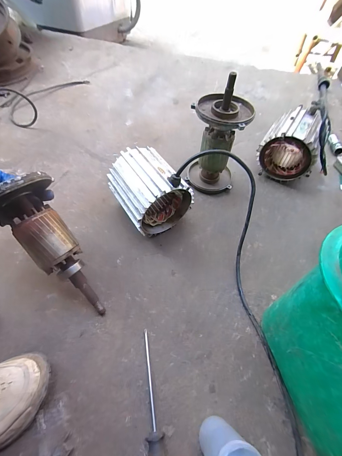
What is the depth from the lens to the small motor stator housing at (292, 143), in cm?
63.7
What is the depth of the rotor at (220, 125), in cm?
55.9
